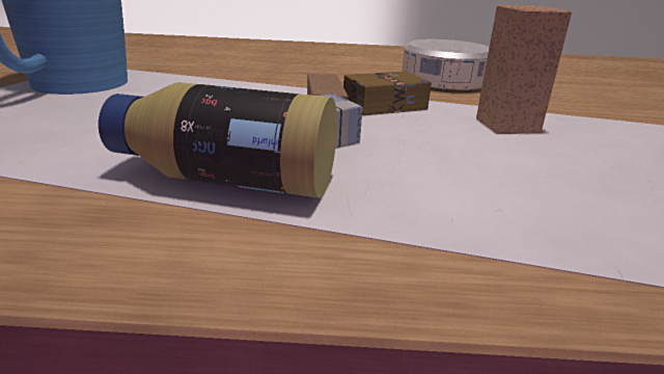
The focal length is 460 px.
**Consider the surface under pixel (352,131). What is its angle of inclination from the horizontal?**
90 degrees

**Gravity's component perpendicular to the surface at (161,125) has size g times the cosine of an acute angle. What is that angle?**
64 degrees

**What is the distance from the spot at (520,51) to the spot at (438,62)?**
12 cm

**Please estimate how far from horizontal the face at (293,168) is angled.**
85 degrees

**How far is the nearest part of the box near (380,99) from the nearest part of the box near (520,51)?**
4 cm

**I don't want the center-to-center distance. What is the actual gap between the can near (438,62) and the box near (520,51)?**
7 cm

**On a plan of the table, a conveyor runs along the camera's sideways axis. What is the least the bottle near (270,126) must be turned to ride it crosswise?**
79 degrees

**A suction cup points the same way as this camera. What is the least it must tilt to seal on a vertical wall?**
26 degrees

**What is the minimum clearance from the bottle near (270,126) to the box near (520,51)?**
13 cm

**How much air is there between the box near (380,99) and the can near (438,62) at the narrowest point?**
4 cm

